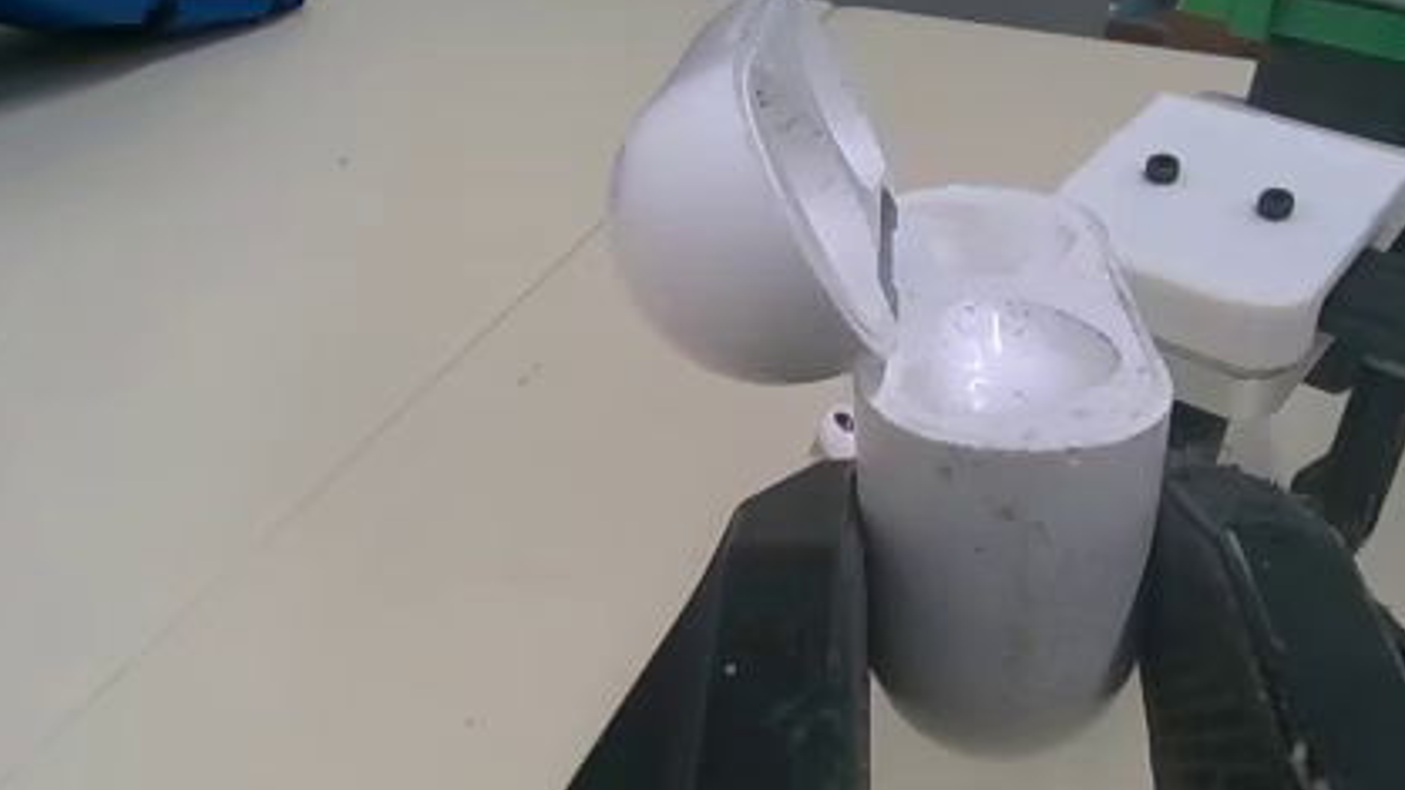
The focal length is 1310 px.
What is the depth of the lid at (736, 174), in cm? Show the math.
Actual size ≈ 2.3 cm
Opposite edges: (687, 56), (821, 378)
Size in the image = √((821 - 687)² + (378 - 56)²) = 349 px
Depth = focal length · actual size / size in the image = 1310 · 2.3 / 349 = 8.6 cm
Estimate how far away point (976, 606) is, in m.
0.081
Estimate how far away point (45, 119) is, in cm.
47.6
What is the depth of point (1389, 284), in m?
0.199
